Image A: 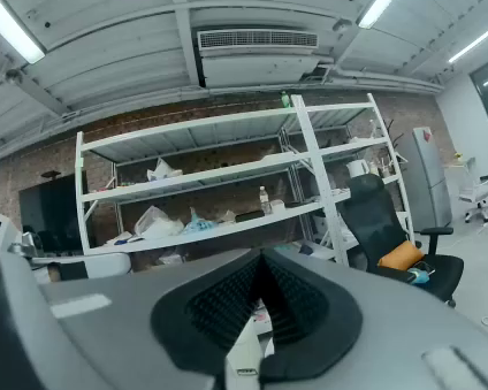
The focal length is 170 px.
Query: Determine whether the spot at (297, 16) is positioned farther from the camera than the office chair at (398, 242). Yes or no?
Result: Yes.
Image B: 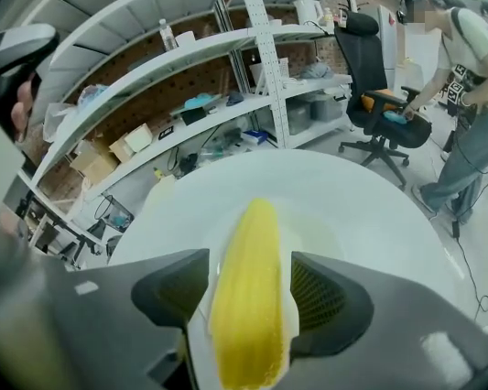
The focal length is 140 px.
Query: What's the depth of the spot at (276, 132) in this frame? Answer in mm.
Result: 928 mm.
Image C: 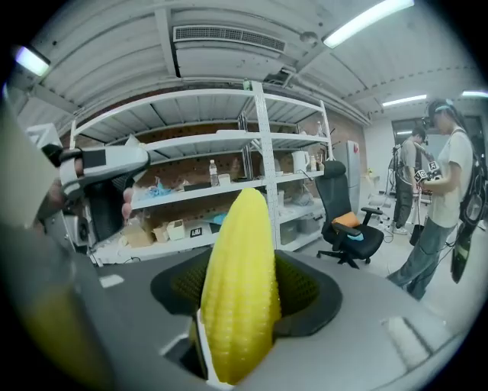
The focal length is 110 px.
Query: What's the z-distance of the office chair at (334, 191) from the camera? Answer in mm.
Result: 997 mm.
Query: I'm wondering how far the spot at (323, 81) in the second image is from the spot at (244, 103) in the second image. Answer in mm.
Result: 670 mm.
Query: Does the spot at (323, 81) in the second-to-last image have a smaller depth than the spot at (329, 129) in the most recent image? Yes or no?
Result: Yes.
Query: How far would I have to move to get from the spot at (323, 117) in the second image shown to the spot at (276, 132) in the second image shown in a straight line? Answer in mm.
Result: 587 mm.
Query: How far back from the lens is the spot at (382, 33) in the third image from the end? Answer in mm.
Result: 1219 mm.
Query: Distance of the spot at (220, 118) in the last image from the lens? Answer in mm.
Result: 1307 mm.
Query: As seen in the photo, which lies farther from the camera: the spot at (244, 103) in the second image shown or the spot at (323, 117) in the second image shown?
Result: The spot at (323, 117) in the second image shown.
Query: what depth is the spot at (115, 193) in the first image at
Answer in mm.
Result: 1180 mm.
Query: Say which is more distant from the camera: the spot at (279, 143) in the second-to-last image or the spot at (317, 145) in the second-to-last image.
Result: The spot at (317, 145) in the second-to-last image.
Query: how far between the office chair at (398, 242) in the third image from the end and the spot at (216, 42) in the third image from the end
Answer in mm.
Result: 2252 mm.
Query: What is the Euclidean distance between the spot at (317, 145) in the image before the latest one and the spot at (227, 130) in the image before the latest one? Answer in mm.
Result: 921 mm.
